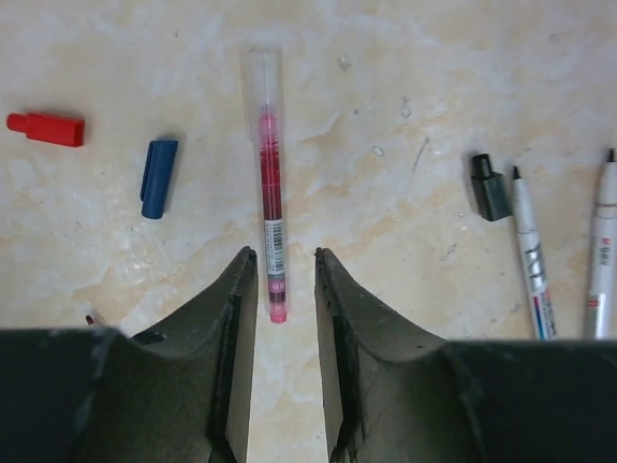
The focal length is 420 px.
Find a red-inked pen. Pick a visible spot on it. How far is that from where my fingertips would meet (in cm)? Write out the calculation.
Where the fingertips would meet: at (288, 260), depth ~ 14.9 cm
Red-inked pen: at (262, 62), depth ~ 20.6 cm
Forward = object depth - fingertip depth = 20.6 - 14.9 = 5.7 cm
Right of the fingertips ~ -1.2 cm
Down from the fingertips ~ -9.0 cm
Total distance = sqrt(forward**2 + right**2 + down**2) = sqrt(5.7**2 + (-1.2)**2 + (-9.0)**2) = 10.7 cm
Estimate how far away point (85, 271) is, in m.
0.230
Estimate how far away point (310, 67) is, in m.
0.207
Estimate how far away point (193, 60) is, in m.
0.206
